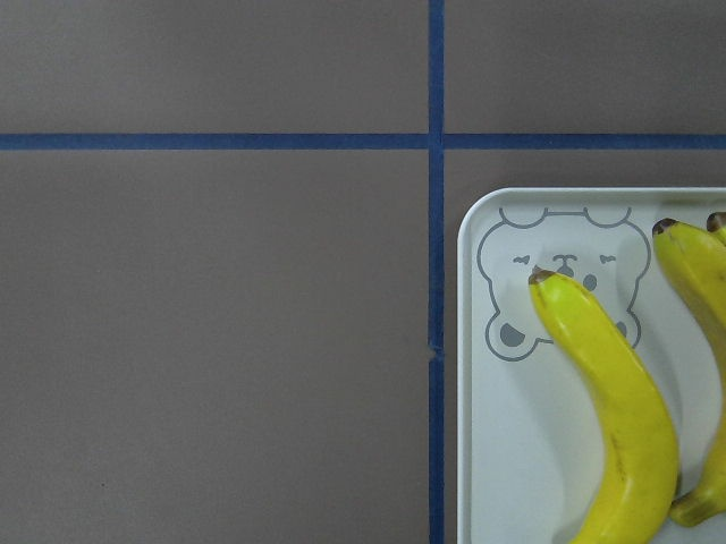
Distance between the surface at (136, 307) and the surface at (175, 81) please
14.4 centimeters
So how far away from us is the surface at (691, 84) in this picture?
34.0 centimeters
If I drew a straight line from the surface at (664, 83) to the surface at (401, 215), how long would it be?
19.0 centimeters
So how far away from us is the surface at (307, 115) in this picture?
33.2 centimeters
